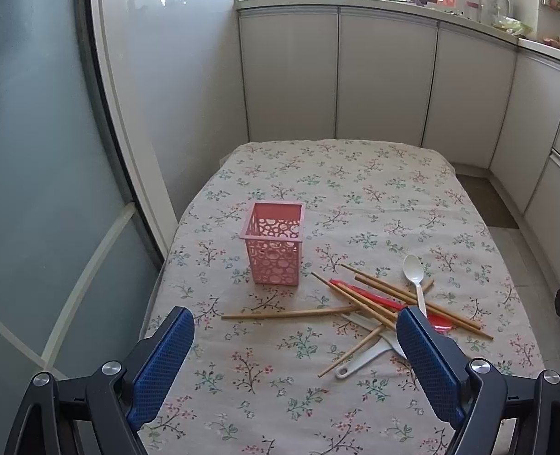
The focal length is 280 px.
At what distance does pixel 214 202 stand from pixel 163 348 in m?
0.49

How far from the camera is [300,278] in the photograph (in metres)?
0.42

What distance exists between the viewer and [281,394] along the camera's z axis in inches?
11.43

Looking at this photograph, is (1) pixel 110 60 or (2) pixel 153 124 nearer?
(1) pixel 110 60

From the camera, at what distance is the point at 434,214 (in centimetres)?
51.4

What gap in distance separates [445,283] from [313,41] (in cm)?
99.7

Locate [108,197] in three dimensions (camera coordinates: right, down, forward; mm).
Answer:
(-234, -41, 333)

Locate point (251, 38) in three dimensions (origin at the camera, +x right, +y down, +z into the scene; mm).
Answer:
(-129, -771, 964)

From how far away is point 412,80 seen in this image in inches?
37.35

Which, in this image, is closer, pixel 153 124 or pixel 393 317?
pixel 393 317

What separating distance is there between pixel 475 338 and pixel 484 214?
0.92 m

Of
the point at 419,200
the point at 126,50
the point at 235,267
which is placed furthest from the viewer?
the point at 419,200

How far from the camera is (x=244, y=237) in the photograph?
347 mm

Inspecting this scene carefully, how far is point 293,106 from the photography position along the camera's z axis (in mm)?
1139

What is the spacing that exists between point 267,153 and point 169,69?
34.4cm

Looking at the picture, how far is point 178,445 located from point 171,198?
0.58m

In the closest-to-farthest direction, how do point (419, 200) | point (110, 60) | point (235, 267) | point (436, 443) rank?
point (436, 443) < point (110, 60) < point (235, 267) < point (419, 200)

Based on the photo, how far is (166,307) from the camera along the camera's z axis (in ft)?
1.25

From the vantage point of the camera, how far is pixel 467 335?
316mm

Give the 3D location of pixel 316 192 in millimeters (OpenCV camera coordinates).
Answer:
(76, -73, 588)

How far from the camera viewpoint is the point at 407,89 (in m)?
0.98

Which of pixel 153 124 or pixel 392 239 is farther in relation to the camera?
pixel 153 124

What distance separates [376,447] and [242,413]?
0.521 feet
